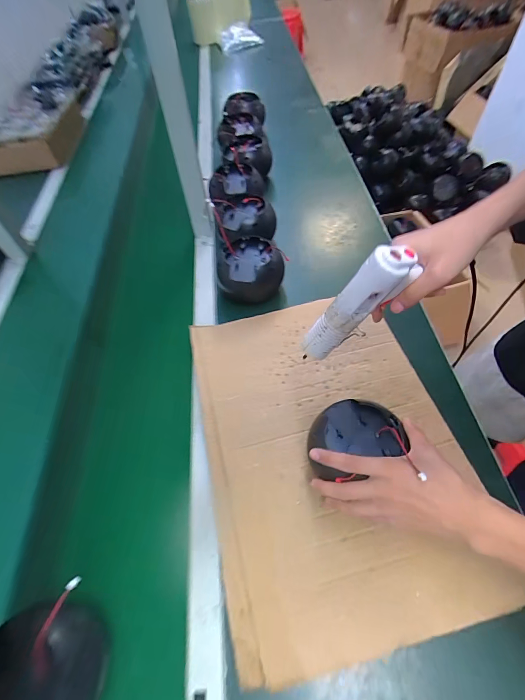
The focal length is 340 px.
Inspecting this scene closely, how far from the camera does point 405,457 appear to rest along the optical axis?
38.3 cm

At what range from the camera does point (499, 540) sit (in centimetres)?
31.1

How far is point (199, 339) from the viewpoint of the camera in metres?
0.626

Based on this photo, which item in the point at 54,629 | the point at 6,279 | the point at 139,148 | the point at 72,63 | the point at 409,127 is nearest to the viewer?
the point at 54,629

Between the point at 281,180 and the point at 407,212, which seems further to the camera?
the point at 407,212

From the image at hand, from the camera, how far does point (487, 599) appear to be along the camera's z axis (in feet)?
1.299

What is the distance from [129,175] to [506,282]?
135.5 centimetres

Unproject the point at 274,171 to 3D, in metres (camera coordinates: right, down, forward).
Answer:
(0.033, -0.497, 0.956)

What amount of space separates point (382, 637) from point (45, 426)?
21.28 inches

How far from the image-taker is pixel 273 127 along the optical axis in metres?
1.076

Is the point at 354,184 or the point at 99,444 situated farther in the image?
the point at 354,184

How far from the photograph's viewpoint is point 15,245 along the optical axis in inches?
30.51

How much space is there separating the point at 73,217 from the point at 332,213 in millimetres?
782

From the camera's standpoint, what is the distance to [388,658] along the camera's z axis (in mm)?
378

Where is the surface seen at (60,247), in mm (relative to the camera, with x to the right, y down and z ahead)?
(-551, -280, 939)

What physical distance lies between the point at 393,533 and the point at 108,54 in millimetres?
2051

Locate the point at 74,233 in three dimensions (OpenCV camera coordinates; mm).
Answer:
(-560, -348, 1024)

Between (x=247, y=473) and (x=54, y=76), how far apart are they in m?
1.495

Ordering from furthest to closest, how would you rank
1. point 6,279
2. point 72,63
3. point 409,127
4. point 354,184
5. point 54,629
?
point 409,127 → point 72,63 → point 354,184 → point 6,279 → point 54,629

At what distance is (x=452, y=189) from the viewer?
153.7cm

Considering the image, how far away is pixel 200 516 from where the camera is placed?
47.7cm

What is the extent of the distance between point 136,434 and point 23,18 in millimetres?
1453

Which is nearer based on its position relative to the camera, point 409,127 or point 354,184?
point 354,184
